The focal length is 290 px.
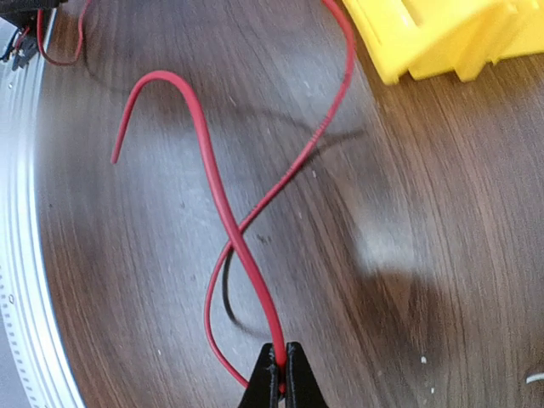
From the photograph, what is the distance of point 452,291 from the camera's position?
125mm

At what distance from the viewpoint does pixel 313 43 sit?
0.158 m

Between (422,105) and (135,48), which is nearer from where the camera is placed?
(422,105)

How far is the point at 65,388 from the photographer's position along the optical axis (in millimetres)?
180

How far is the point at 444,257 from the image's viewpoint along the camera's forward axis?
5.05 inches

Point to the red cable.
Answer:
(217, 195)

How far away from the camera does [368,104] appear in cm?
14.6

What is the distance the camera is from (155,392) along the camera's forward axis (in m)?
0.158

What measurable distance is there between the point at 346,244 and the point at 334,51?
0.367ft

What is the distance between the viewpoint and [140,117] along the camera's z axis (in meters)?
0.182

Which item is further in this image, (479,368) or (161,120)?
(161,120)

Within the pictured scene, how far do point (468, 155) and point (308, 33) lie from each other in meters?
0.119

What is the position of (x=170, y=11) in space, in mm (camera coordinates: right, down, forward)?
(-88, -158, 192)

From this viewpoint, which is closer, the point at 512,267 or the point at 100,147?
the point at 512,267

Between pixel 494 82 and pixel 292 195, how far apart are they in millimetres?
142

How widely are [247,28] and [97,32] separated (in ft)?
0.571

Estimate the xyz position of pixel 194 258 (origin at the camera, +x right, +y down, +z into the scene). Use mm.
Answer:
(-47, 33, 160)

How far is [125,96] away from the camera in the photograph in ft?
0.622
